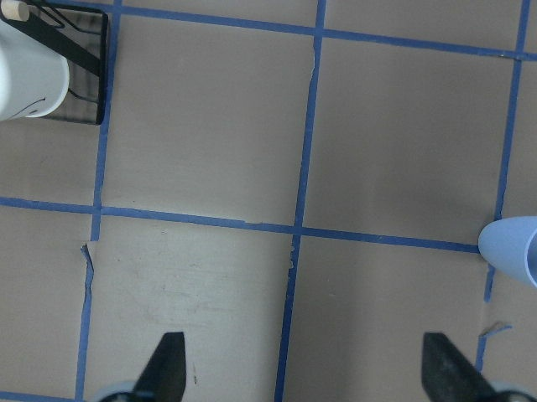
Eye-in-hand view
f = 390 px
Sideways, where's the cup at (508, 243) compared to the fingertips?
Right: 23.2 cm
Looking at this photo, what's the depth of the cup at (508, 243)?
40.3 cm
